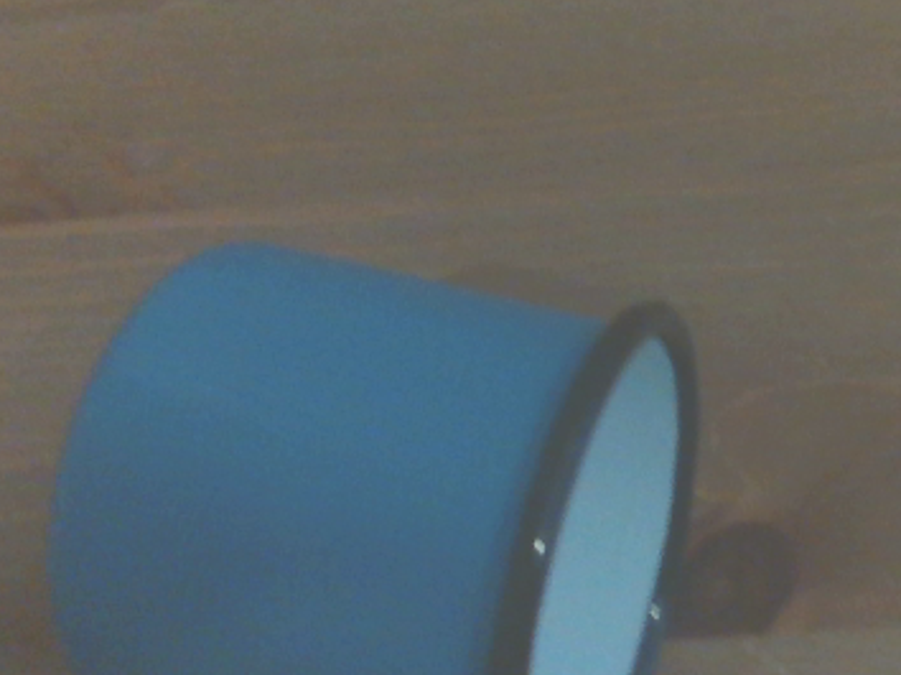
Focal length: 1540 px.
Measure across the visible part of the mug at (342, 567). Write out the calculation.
Actual span ≈ 10.9 cm
Endpoints: (52, 525), (664, 614)
Span in pixels = √((664 − 52)² + (614 − 525)²) = 618 px
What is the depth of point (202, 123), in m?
0.327
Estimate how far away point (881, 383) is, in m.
0.294
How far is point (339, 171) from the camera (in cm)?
32.0
